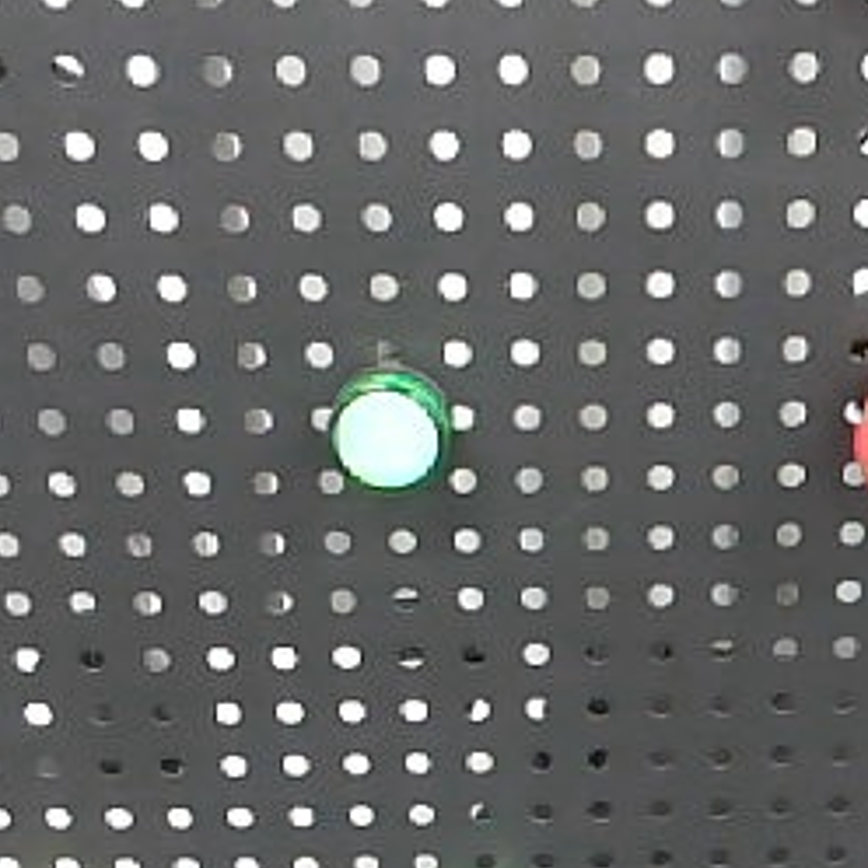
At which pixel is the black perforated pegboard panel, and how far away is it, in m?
(313, 579), 0.422 m
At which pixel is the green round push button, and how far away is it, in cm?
(390, 428), 39.4 cm
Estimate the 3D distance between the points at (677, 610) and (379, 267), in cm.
11.1
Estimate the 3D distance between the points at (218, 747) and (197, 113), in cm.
15.7
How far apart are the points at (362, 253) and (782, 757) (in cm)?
16.6
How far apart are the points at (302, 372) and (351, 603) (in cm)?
6.0
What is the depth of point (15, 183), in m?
0.383
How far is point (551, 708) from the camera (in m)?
0.443
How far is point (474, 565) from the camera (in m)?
0.425
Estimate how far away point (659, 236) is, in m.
0.390
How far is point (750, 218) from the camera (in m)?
0.389
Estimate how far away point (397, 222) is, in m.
0.387
